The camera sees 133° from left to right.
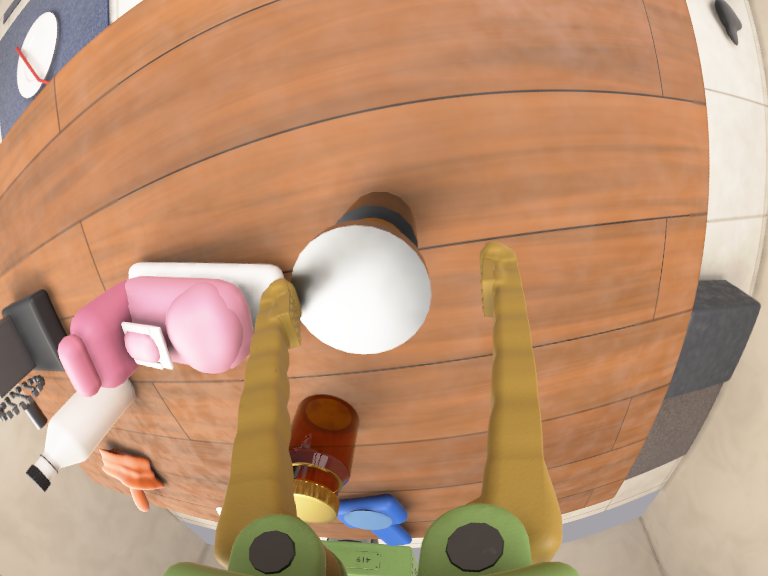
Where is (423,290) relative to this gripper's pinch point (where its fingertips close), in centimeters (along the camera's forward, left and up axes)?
(-0.2, -1.9, -0.5)

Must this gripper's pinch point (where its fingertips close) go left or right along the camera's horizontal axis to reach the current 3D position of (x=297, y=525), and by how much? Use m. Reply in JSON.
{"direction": "left", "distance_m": 0.018}

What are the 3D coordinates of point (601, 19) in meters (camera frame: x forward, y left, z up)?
(0.202, -0.219, 0.271)

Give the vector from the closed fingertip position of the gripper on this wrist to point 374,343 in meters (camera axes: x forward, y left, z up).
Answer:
(0.013, 0.007, -0.036)

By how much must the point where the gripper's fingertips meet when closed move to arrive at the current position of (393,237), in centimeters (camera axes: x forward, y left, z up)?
(-1.3, -0.3, 2.1)

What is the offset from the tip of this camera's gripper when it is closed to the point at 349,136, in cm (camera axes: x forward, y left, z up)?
(10.6, 3.3, 13.5)

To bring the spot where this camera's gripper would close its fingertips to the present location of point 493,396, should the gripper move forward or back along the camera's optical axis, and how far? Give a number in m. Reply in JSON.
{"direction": "back", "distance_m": 0.096}

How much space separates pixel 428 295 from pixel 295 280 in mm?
71

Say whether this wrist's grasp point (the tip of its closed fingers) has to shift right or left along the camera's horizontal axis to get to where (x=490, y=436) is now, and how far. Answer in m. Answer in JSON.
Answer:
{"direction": "right", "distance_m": 0.021}

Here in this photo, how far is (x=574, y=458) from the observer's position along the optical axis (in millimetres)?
454

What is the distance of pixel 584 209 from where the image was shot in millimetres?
290

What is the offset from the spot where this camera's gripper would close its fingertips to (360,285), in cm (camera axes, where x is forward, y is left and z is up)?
(-0.1, 1.4, -0.3)

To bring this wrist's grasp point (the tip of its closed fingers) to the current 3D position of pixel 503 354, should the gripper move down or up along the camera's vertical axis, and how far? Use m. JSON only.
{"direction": "down", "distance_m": 0.023}

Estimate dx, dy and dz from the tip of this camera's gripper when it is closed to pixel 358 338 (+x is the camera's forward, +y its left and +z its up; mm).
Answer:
(12, 16, -33)

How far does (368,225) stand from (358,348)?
7.2 centimetres

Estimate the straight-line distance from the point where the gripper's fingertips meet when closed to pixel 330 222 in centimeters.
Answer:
16.3

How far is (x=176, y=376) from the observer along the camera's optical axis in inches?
16.67

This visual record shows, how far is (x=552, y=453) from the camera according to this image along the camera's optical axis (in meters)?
0.446

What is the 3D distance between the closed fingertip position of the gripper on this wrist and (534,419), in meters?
0.119
